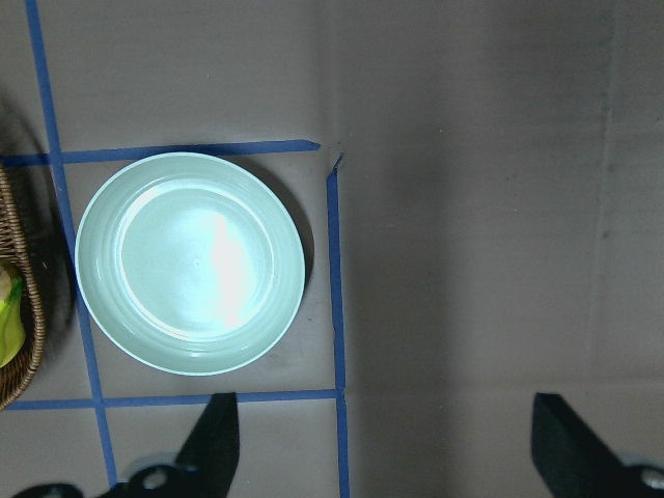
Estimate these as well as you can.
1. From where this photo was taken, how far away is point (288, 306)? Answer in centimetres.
43.4 centimeters
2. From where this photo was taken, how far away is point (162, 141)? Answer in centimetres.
41.3 centimeters
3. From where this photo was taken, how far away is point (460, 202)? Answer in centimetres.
42.9 centimeters
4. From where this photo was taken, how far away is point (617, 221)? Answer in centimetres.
43.4 centimeters
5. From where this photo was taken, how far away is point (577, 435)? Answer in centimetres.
11.3 centimeters
